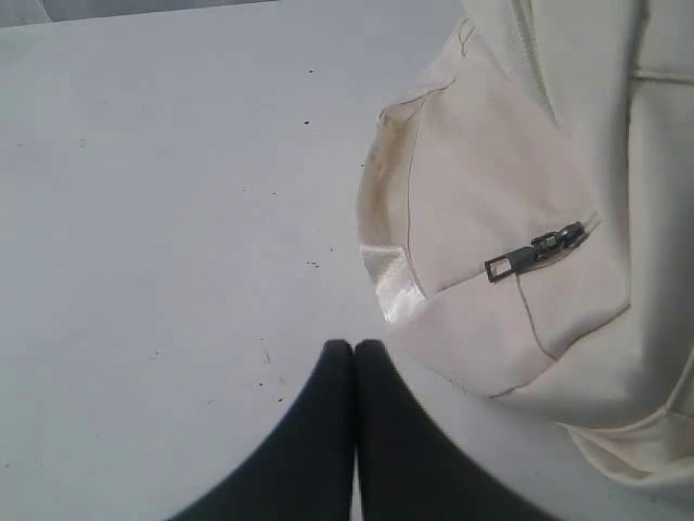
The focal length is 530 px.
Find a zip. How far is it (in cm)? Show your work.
Pixel: (550, 244)
Endpoints: (488, 275), (585, 229)
Size in the image = √((585 − 488)² + (275 − 229)²) = 107 px
Real size ≈ 4.0 cm
Distance = focal length × real size ÷ size in the image = 530 × 4.0 ÷ 107 = 19.8 cm
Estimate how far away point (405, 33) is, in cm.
53.6
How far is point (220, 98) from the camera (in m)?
0.480
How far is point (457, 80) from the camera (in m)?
0.353
